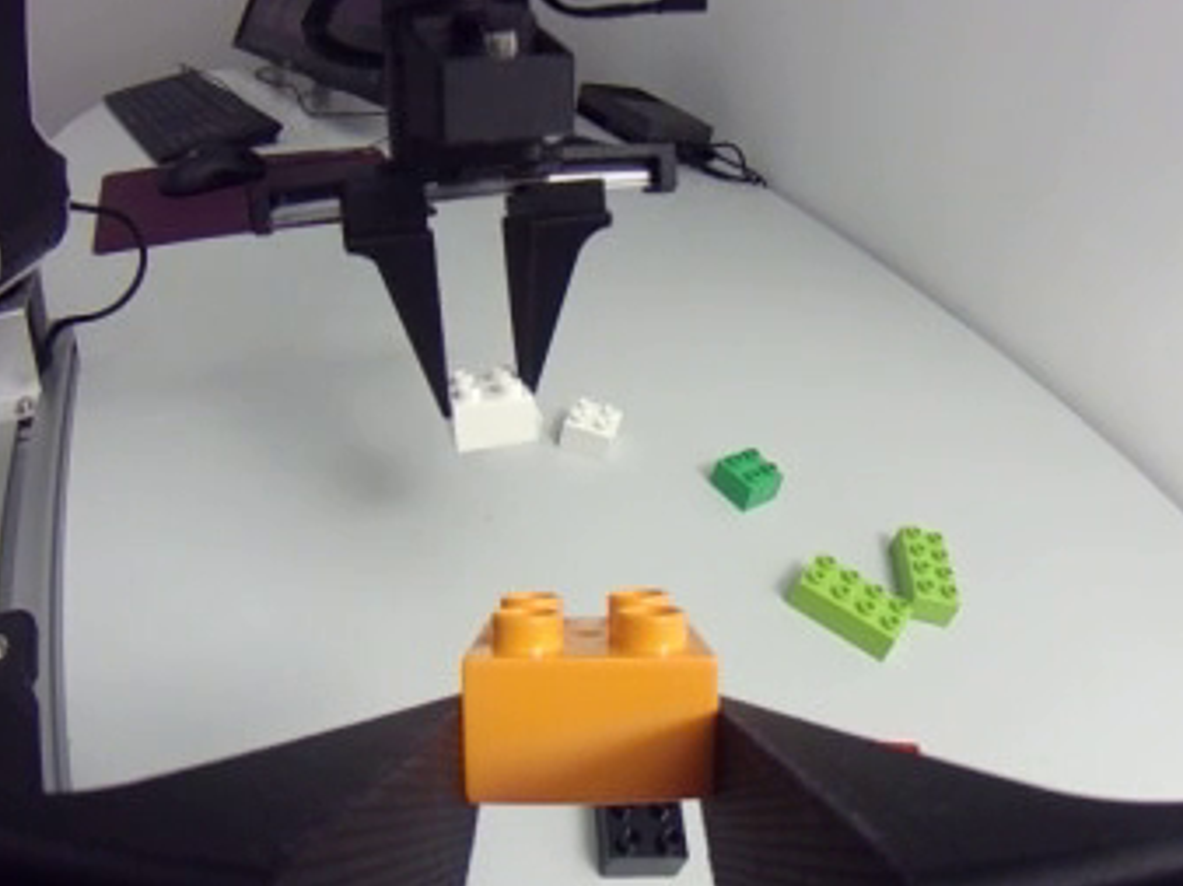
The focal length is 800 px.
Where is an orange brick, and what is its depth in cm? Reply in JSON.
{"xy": [589, 688], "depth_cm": 9.2}
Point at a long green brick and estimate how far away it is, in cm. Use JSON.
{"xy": [848, 600], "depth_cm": 41.2}
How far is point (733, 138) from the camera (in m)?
1.136
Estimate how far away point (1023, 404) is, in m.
0.704
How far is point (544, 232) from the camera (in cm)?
27.7
